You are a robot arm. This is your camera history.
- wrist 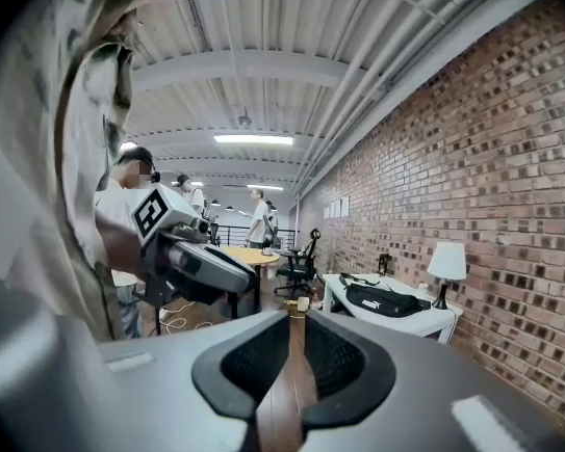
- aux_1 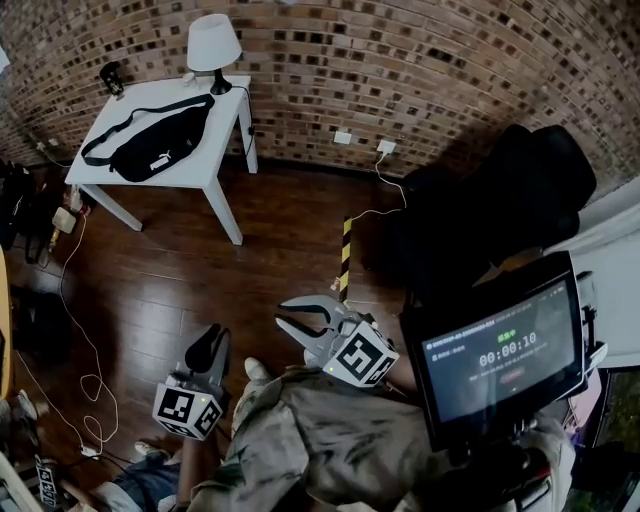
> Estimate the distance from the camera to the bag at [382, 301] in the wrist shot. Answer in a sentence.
The depth of the bag at [382, 301] in the wrist shot is 0.619 m.
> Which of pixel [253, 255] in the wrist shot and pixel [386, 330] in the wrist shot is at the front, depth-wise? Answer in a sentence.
Of pixel [253, 255] in the wrist shot and pixel [386, 330] in the wrist shot, the one in front from the camera's view is pixel [386, 330] in the wrist shot.
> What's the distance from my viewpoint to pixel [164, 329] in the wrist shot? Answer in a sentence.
The z-distance from the camera to pixel [164, 329] in the wrist shot is 1.224 m.
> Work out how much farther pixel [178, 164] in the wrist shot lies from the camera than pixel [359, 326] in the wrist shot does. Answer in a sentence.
Relative to pixel [359, 326] in the wrist shot, pixel [178, 164] in the wrist shot is further back by 4.345 m.
